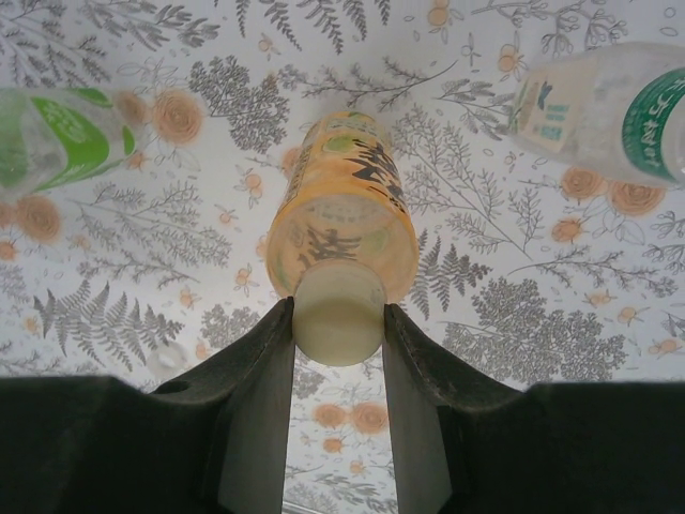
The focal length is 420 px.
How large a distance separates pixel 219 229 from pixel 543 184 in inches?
10.45

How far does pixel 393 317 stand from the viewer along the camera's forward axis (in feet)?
0.41

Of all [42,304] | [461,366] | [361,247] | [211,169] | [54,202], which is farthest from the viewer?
[42,304]

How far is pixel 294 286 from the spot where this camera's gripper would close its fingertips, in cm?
2.6

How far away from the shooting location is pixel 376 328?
0.462 ft

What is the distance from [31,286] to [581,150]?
0.48 metres

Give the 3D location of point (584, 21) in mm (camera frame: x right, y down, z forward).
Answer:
(161, -156, 279)

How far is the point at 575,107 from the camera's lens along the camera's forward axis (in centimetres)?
18.8

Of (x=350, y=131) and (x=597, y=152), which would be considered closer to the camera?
(x=597, y=152)

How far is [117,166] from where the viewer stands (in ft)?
1.17

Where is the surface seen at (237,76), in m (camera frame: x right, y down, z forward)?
(-0.082, -0.136, 0.319)

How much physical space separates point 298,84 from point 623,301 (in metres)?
0.31

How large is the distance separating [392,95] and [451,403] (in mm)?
287

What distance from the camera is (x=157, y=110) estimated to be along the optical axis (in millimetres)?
335

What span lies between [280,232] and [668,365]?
0.38 meters

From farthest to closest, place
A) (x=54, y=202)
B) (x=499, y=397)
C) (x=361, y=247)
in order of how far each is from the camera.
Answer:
1. (x=54, y=202)
2. (x=361, y=247)
3. (x=499, y=397)

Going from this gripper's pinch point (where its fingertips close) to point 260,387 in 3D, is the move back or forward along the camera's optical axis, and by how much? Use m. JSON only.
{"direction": "back", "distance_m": 0.066}

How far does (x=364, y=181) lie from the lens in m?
0.17

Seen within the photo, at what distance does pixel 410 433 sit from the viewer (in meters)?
0.09

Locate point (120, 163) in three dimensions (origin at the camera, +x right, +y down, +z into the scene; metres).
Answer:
(-0.177, -0.073, 0.331)

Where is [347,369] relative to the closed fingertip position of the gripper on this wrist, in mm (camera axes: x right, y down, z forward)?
(4, 90, 251)

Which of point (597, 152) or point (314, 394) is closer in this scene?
point (597, 152)

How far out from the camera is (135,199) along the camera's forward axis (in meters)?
0.36

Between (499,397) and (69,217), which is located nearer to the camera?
(499,397)

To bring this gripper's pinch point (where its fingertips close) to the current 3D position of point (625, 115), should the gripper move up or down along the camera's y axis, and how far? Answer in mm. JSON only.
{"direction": "up", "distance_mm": 74}

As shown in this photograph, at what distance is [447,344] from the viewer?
0.38m

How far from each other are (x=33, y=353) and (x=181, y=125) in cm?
30.8
